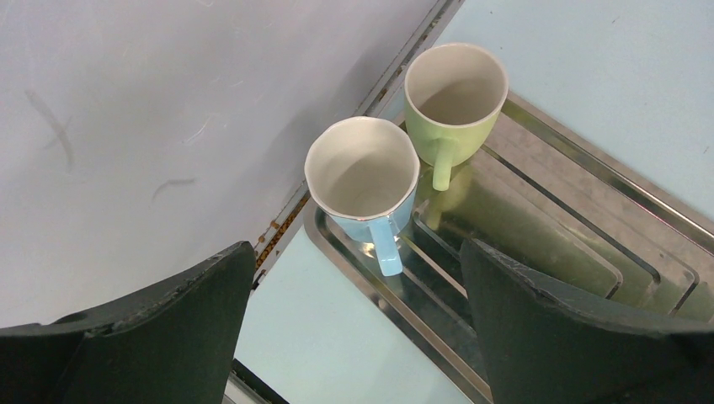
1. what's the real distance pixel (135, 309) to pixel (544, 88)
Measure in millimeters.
429mm
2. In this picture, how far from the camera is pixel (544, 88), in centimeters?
39.4cm
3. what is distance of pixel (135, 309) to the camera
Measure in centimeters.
7.9cm
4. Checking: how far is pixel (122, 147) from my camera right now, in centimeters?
22.2cm
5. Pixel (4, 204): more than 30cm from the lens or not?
Nope
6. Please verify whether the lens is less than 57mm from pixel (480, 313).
Nope
